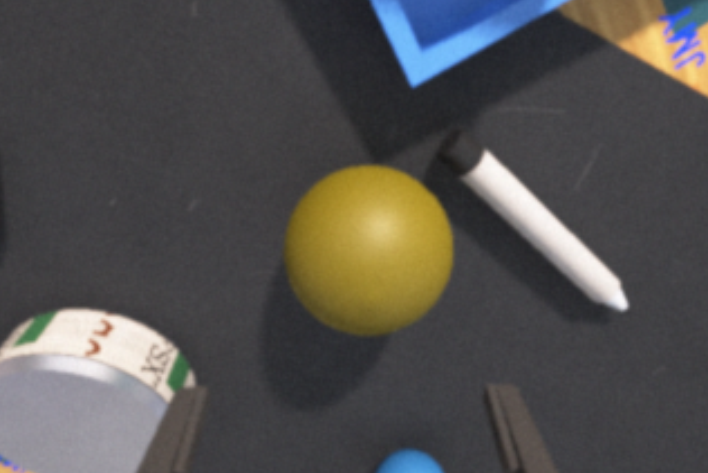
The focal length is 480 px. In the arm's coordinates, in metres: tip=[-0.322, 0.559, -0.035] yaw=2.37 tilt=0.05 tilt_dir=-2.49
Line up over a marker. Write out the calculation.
Marker: pixel (529, 216)
Spot straight below the gripper: (346, 305)
Gap right in the image ≈ 0.067 m
Gap up in the image ≈ 0.005 m
Image right, in the arm's axes = (cos(yaw), sin(yaw)) = (cos(2.37), sin(2.37)) = (-0.717, 0.697)
Image up, in the arm's axes = (-sin(yaw), cos(yaw)) = (-0.697, -0.717)
Move = gap right * image right + gap up * image up = 0.067 * (-0.717, 0.697) + 0.005 * (-0.697, -0.717) = (-0.052, 0.043) m
New position = tip + move = (-0.322, 0.559) + (-0.052, 0.043) = (-0.374, 0.602) m
Distance to move = sqrt((-0.052)^2 + 0.043^2) = 0.067 m
Lined up to begin with (within 0.02 m)? 0.067 >= 0.02, so no
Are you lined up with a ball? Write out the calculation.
Ball: pixel (368, 249)
Spot straight below the gripper: (346, 305)
Gap right in the image ≈ 0.007 m
Gap up in the image ≈ 0.016 m
Image right, in the arm's axes = (cos(yaw), sin(yaw)) = (cos(2.37), sin(2.37)) = (-0.717, 0.697)
Image up, in the arm's axes = (-sin(yaw), cos(yaw)) = (-0.697, -0.717)
Move = gap right * image right + gap up * image up = 0.007 * (-0.717, 0.697) + 0.016 * (-0.697, -0.717) = (-0.016, -0.007) m
New position = tip + move = (-0.322, 0.559) + (-0.016, -0.007) = (-0.338, 0.552) m
Distance to move = sqrt((-0.016)^2 + (-0.007)^2) = 0.017 m
Lined up (within 0.02 m)? 0.017 < 0.02, so yes
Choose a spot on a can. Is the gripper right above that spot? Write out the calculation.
Can: pixel (77, 395)
Spot straight below the gripper: (346, 305)
Gap right in the image ≈ -0.106 m
Gap up in the image ≈ -0.062 m
Image right, in the arm's axes = (cos(yaw), sin(yaw)) = (cos(2.37), sin(2.37)) = (-0.717, 0.697)
Image up, in the arm's axes = (-sin(yaw), cos(yaw)) = (-0.697, -0.717)
Move = gap right * image right + gap up * image up = -0.106 * (-0.717, 0.697) + (-0.062) * (-0.697, -0.717) = (0.119, -0.029) m
New position = tip + move = (-0.322, 0.559) + (0.119, -0.029) = (-0.203, 0.530) m
Distance to move = sqrt(0.119^2 + (-0.029)^2) = 0.122 m
Lined up (within 0.02 m)? 0.122 >= 0.02, so no
